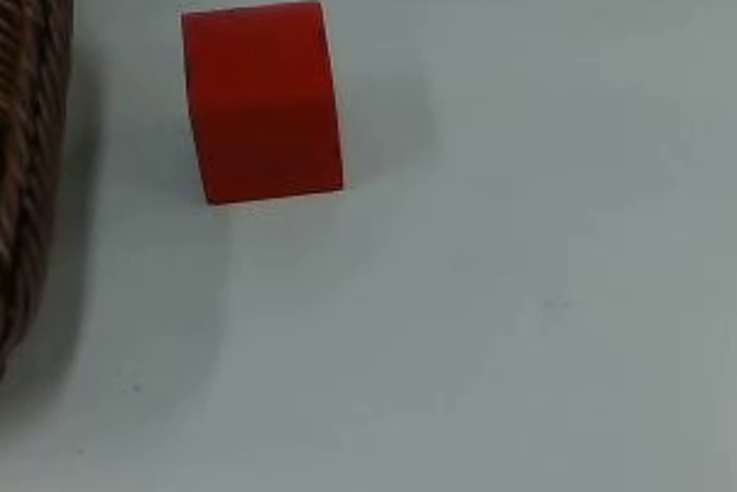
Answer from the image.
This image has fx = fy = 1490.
* **the red cube aperture needed:** 48 millimetres
* **the red cube depth (from camera):** 492 millimetres
